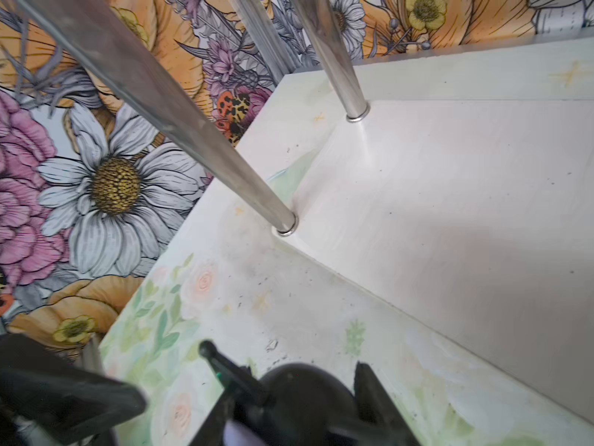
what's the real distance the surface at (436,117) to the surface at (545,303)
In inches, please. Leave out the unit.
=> 7.1
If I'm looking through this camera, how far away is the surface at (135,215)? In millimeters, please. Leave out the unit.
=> 537
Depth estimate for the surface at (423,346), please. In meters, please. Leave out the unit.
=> 0.219
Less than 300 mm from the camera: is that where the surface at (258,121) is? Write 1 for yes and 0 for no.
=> 0
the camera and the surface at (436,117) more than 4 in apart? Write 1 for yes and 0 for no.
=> 1
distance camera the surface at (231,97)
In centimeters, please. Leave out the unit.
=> 61.0
